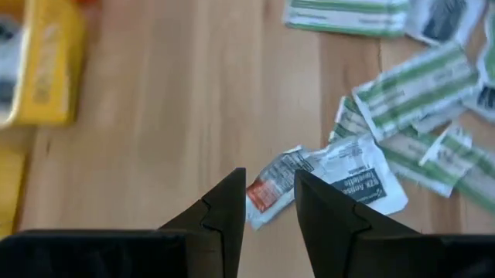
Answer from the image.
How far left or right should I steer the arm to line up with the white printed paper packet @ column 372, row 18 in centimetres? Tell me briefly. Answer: Probably 8.3 centimeters to the right.
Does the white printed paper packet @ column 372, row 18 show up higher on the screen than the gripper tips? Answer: Yes.
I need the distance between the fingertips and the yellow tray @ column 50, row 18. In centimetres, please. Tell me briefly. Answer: I'd put it at 18.2 centimeters.
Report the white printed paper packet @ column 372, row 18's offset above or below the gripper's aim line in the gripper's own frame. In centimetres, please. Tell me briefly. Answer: Approximately 7.9 centimeters up.
